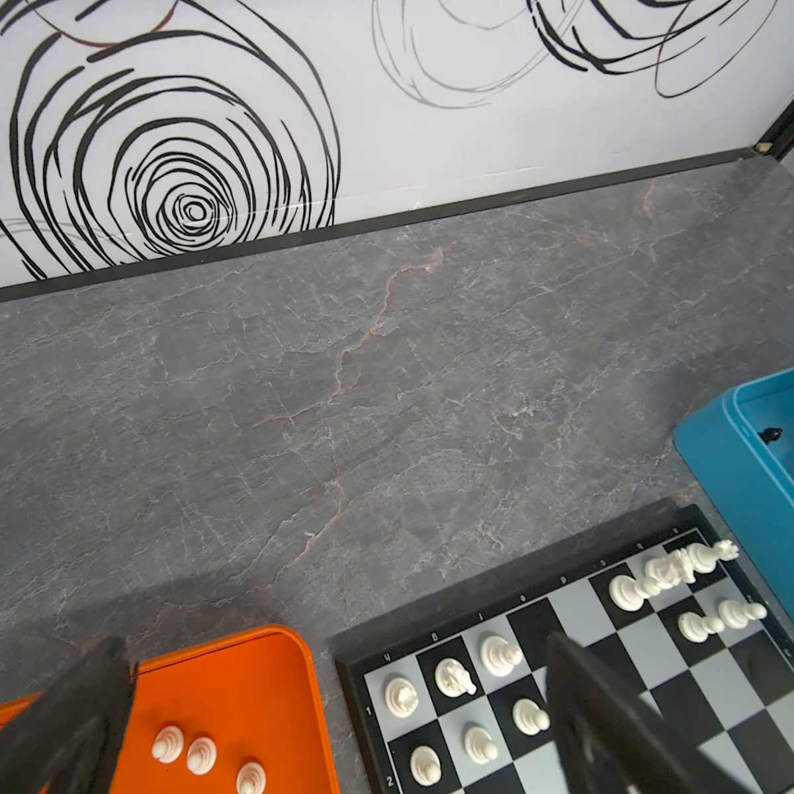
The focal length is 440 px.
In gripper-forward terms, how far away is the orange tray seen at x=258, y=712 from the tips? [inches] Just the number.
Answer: 3.8
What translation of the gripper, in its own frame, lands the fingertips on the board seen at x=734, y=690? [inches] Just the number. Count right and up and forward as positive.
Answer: 9.4, -6.9, 4.0
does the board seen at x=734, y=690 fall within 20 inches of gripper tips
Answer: yes
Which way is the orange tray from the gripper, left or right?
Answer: left
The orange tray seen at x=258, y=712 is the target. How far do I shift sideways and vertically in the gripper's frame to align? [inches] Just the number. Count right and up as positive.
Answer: -1.8, -7.0
